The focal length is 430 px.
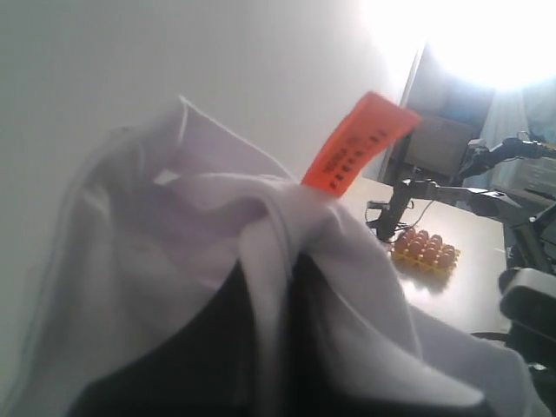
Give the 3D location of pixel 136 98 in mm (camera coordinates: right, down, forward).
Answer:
(-188, -122, 578)

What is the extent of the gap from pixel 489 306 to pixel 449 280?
140 millimetres

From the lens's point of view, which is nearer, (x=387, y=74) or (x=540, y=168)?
(x=387, y=74)

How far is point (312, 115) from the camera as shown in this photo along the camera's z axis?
1.22 metres

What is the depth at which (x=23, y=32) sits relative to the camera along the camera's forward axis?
410 millimetres

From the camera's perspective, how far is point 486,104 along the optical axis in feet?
12.57

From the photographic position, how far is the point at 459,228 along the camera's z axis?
179.7 cm

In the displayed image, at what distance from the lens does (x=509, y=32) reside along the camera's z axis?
3.12 m

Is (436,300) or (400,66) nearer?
(436,300)

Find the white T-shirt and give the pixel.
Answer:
(175, 244)

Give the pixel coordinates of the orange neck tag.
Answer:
[356, 143]

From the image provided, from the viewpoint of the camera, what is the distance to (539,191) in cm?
291.8

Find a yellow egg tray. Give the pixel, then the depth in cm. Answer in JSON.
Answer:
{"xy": [423, 248], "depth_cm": 146.3}

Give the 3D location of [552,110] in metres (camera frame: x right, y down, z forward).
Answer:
(2.282, -0.650, 3.576)

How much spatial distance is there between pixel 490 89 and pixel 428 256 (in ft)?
9.65

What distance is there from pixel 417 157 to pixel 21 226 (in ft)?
13.47

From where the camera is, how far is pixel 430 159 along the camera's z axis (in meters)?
4.17

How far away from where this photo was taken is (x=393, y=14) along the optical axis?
1634 millimetres

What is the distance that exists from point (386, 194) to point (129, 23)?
168.4cm

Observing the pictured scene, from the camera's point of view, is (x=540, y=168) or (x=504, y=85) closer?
(x=540, y=168)
